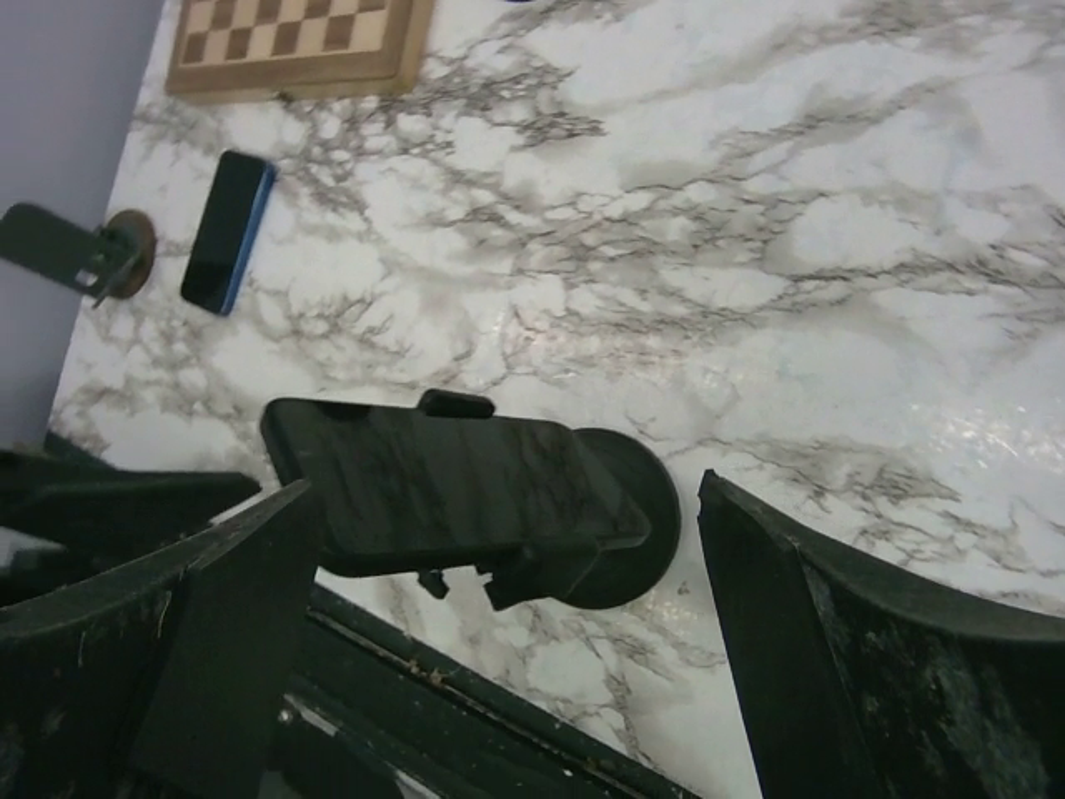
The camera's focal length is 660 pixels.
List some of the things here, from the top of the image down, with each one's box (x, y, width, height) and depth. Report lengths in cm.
1. wooden chessboard: [166, 0, 268, 102], 59.2 cm
2. blue smartphone: [181, 151, 95, 165], 58.5 cm
3. black phone stand: [261, 391, 420, 218], 24.8 cm

